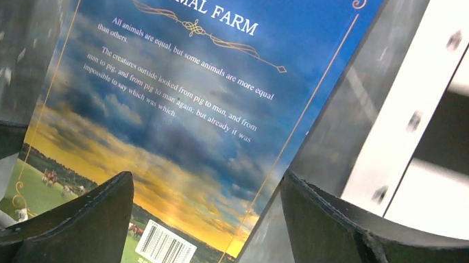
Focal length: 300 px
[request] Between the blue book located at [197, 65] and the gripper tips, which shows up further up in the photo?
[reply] The blue book located at [197, 65].
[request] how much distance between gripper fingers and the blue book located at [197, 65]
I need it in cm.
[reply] 5.7 centimeters.
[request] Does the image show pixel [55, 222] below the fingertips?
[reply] Yes.
